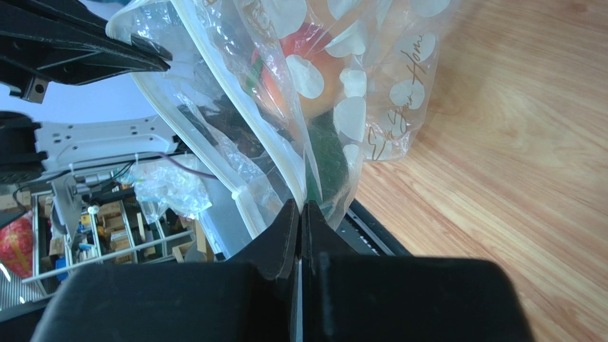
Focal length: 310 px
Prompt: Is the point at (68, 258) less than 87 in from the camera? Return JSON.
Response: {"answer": false}

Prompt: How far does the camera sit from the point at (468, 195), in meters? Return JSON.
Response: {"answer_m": 0.285}

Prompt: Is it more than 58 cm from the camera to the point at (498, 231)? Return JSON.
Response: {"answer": false}

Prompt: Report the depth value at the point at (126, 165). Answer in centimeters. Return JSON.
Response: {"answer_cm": 89.0}

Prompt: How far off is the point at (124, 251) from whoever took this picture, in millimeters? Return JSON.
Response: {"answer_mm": 4041}

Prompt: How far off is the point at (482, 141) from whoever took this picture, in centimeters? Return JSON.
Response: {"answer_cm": 26.4}

